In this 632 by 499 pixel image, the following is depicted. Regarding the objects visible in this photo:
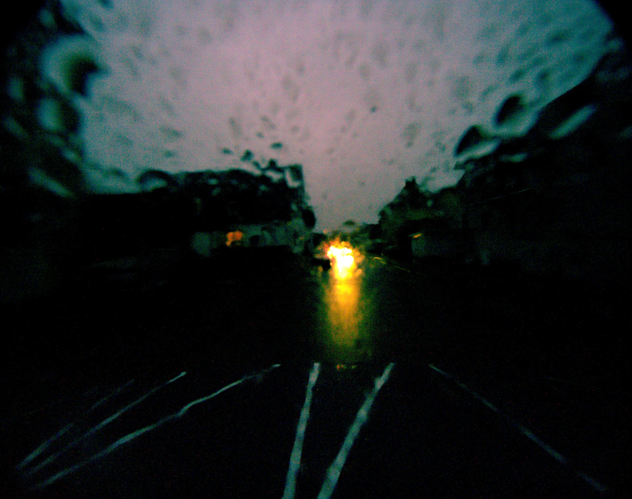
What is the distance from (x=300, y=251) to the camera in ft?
80.3

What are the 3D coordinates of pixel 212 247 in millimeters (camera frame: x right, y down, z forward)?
(-7984, -336, 16818)

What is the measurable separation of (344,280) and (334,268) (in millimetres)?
6640

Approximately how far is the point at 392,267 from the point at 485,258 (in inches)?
257

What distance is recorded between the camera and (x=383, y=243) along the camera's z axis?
43.2 meters

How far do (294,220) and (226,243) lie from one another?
6.33 m

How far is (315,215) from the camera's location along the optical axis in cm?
4700

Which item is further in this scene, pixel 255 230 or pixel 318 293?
pixel 255 230

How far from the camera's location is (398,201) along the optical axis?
114 feet

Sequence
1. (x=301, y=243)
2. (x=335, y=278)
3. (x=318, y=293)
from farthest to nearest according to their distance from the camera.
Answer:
(x=301, y=243), (x=335, y=278), (x=318, y=293)

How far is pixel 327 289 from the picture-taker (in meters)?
9.39

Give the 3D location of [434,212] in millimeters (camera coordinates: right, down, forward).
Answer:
(17800, -6017, 33715)

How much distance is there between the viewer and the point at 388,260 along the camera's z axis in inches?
984

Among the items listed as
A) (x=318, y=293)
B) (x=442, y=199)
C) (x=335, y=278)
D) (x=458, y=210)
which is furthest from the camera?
(x=442, y=199)

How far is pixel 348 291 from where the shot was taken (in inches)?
344

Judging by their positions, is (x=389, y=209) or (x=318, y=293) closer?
(x=318, y=293)

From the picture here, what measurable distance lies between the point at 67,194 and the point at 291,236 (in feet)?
46.8

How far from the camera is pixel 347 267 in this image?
62.5ft

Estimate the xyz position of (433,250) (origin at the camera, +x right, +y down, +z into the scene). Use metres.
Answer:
(7.97, -0.10, 15.18)

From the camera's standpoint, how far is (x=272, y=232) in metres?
17.5

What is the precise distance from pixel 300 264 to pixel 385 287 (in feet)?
44.8

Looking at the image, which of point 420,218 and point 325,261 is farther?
point 420,218

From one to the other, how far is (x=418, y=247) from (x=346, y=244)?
60.1 metres
